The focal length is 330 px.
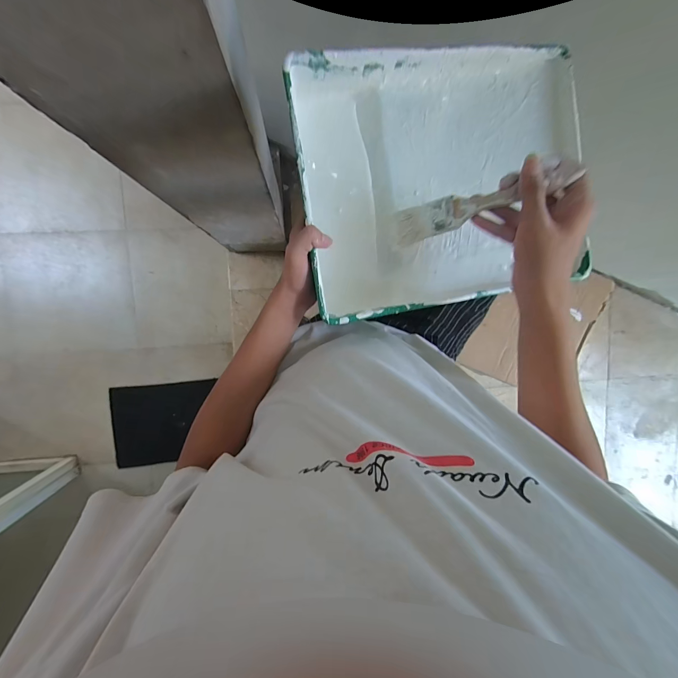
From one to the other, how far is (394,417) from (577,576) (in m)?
0.133

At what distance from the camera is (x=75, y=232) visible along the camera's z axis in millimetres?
1614

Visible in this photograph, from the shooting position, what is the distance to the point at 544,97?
406 mm

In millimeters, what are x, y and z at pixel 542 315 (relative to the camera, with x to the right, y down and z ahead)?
(191, -22, 307)

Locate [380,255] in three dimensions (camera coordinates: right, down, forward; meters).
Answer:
(0.054, -0.108, 0.427)

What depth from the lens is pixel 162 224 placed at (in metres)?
1.633

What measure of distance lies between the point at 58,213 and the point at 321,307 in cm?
191.8

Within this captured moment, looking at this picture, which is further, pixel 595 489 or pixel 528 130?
pixel 528 130

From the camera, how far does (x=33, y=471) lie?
5.625ft

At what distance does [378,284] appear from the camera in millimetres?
433

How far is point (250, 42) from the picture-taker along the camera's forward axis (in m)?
0.482

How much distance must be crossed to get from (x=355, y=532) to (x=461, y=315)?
435 mm

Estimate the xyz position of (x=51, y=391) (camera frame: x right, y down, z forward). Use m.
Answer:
(-1.522, 0.280, 1.739)

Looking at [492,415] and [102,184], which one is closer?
[492,415]

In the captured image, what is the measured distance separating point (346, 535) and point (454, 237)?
36.8cm

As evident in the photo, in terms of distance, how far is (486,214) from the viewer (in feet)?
1.120

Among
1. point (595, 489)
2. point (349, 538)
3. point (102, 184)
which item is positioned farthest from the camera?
point (102, 184)

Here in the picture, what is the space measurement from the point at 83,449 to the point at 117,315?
748 millimetres

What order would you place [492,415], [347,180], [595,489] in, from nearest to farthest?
[595,489] → [492,415] → [347,180]

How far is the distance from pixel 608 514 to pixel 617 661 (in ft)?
0.279

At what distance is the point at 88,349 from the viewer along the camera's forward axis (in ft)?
5.786

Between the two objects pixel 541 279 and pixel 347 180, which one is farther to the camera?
pixel 347 180

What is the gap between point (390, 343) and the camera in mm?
383
